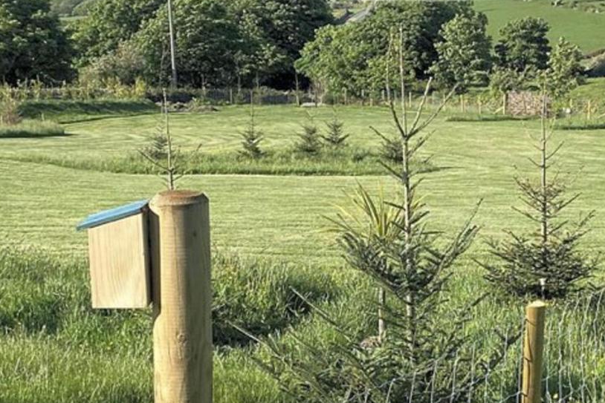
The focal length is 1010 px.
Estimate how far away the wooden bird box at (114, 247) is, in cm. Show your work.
Endpoints: (112, 208), (116, 309)
Physical size ≈ 23.7 cm
Apparent size = √((116 − 112)² + (309 − 208)²) = 101 px
Distance = focal length × physical size / apparent size = 1010 × 23.7 / 101 = 237.0 cm
